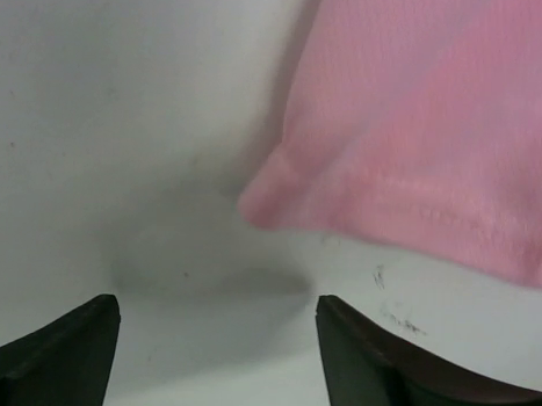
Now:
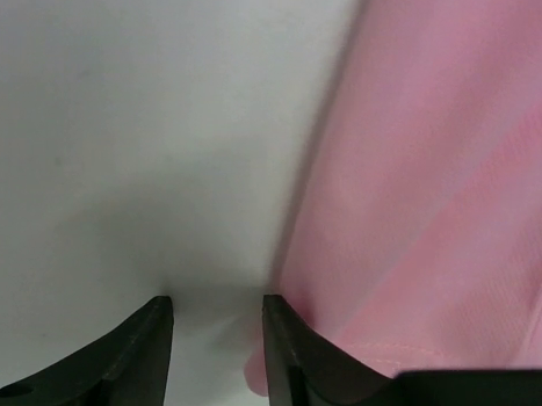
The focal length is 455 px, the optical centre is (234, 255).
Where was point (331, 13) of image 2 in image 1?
out of view
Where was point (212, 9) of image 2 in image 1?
out of view
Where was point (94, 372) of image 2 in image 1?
on the gripper
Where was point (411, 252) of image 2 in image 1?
[501, 50]
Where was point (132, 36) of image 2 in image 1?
out of view
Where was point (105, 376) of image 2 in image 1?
on the gripper
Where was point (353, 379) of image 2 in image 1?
on the gripper
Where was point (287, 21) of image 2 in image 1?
out of view
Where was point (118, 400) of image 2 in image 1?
on the gripper
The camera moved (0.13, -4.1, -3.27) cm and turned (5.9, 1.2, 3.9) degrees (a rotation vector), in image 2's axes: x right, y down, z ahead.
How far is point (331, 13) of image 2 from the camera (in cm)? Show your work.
Same point in image 1: out of view, so can't triangulate
Depth ≈ 10.5 cm
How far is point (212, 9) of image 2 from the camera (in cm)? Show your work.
Same point in image 1: out of view, so can't triangulate
Depth ≈ 10.2 cm
